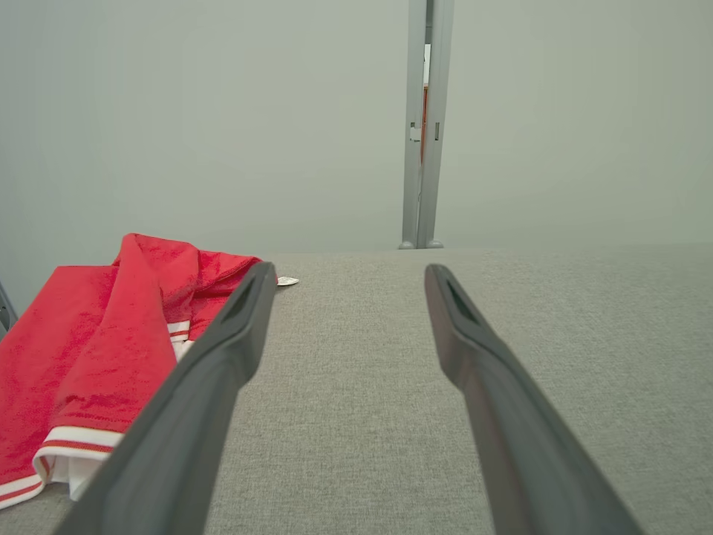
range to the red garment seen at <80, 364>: 22.5 centimeters
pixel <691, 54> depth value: 69.9 centimeters
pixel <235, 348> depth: 7.7 centimeters
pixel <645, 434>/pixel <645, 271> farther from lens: pixel <645, 271>
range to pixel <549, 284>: 40.9 centimeters
